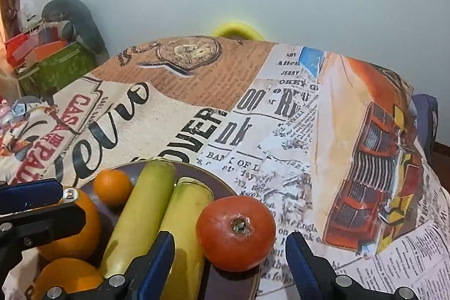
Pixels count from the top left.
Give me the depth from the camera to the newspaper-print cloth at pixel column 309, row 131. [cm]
26.5 cm
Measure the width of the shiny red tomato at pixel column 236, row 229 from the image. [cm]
4.5 cm
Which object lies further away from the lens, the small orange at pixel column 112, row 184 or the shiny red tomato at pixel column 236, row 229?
the small orange
